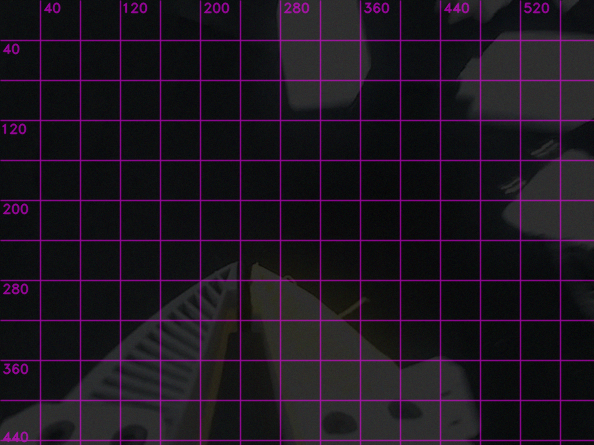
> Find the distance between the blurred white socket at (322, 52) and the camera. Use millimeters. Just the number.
178
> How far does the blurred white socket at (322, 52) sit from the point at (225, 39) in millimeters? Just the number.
51
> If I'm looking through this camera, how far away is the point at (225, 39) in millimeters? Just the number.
199
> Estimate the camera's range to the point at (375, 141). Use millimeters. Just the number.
198
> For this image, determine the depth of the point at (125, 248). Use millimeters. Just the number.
185
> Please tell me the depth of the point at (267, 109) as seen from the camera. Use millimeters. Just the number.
197
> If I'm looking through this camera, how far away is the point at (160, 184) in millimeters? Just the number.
189
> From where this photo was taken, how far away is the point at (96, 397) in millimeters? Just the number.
73
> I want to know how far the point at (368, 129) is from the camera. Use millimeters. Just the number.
198
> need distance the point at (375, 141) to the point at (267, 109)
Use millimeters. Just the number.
52
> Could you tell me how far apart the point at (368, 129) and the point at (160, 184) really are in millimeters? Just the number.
99
